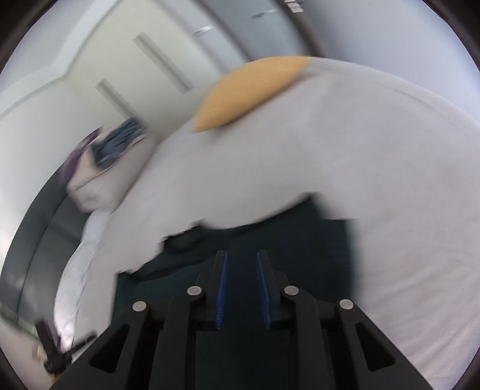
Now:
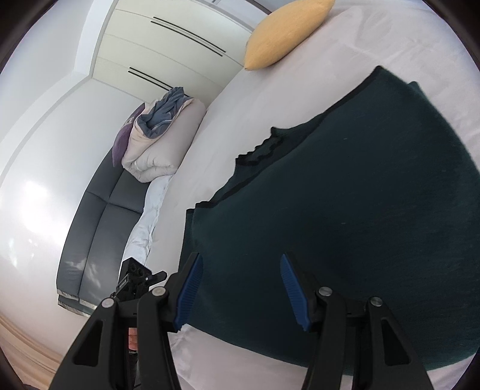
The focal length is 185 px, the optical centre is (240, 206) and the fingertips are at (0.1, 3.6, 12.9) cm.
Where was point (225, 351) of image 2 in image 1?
out of view
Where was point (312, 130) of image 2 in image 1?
[233, 237]
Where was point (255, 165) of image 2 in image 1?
[178, 255]
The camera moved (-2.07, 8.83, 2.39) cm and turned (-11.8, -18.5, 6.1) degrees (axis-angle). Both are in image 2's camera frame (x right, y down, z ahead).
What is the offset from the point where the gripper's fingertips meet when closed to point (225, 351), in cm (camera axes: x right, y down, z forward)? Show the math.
Match in image 1: out of view, so can't triangulate
Depth by eye ≈ 17.6 cm
Right of the camera ≈ -1.9 cm
Down from the camera ≈ 17.9 cm
Offset = (right, down, depth) − fingertips = (-1.9, 17.9, 17.6) − (0.1, 3.6, 12.9) = (-2.0, 14.3, 4.7) cm
Between the fingers? no
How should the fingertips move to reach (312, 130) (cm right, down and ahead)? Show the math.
Match in image 1: (233, 237)
Lens distortion: too large to triangulate
Depth by eye ≈ 19.5 cm
Right of the camera ≈ 8.5 cm
Down from the camera ≈ -9.0 cm
Offset = (right, down, depth) − fingertips = (8.5, -9.0, 19.5) − (0.1, 3.6, 12.9) = (8.4, -12.6, 6.6) cm
Between the fingers? no
